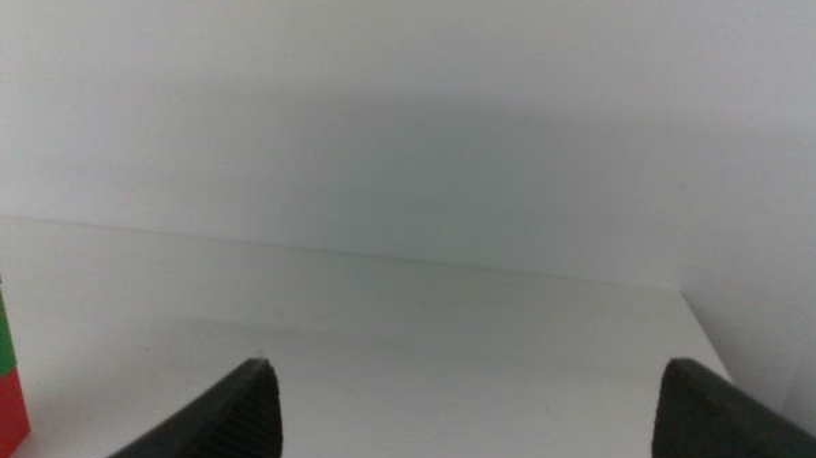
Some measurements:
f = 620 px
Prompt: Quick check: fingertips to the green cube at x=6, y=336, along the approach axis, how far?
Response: about 19.9 centimeters

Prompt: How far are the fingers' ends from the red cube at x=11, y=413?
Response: about 35.4 centimeters

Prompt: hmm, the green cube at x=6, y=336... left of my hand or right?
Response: left

